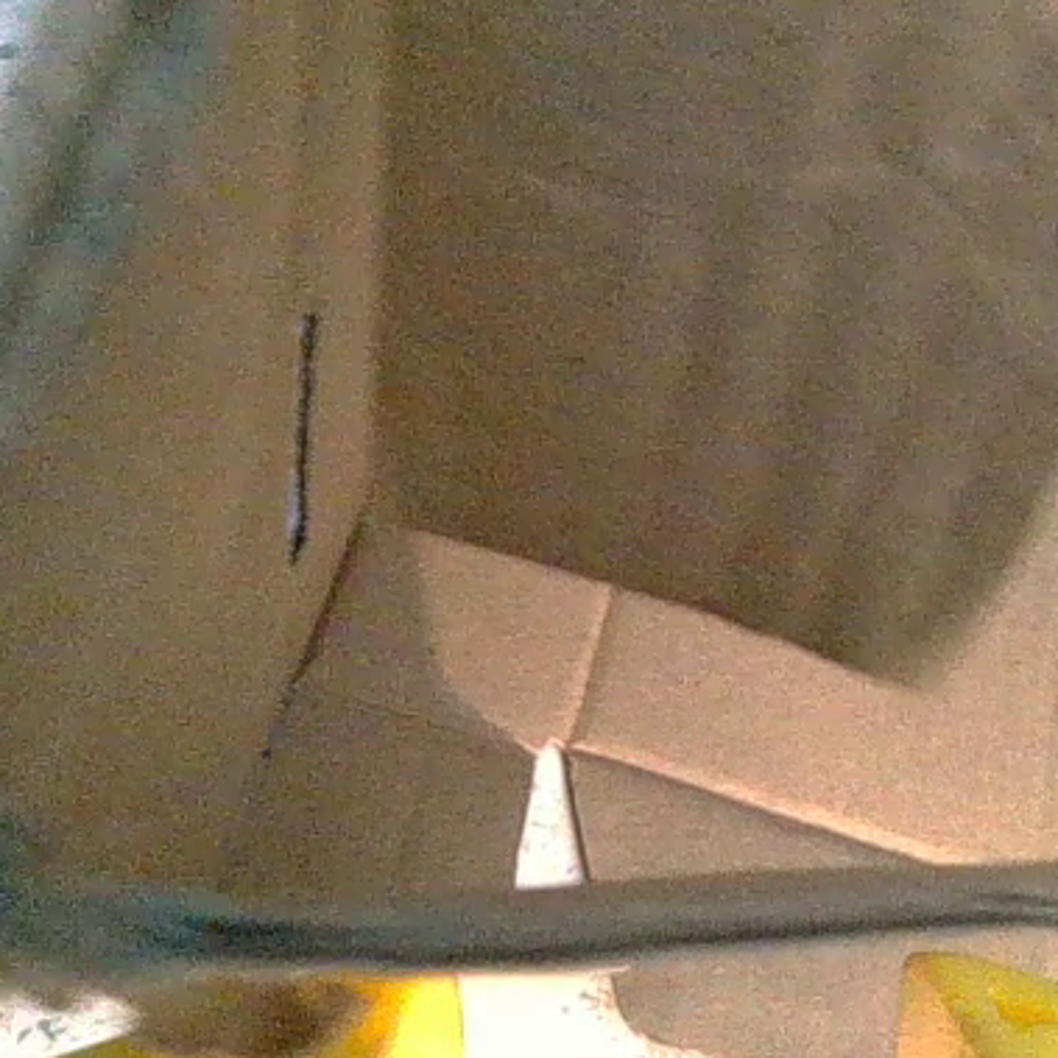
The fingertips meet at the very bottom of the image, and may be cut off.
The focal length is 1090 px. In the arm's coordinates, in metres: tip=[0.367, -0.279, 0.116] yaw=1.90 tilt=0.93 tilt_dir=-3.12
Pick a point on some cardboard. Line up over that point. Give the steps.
Cardboard: pixel (369, 517)
Spot straight below the gripper: (453, 1037)
Offset right in the picture: about -0.023 m
Offset up in the picture: about 0.093 m
Picture right, in the arm's axes = (cos(yaw), sin(yaw)) = (cos(1.90), sin(1.90)) = (-0.323, 0.946)
Picture up, in the arm's axes = (-sin(yaw), cos(yaw)) = (-0.946, -0.323)
Move = offset right * picture right + offset up * picture up = -0.023 * (-0.323, 0.946) + 0.093 * (-0.946, -0.323) = (-0.081, -0.052) m
New position = tip + move = (0.367, -0.279) + (-0.081, -0.052) = (0.286, -0.331) m
Length of the move = sqrt((-0.081)^2 + (-0.052)^2) = 0.096 m
Lined up before moving (within 0.02 m)? 0.096 >= 0.02, so no
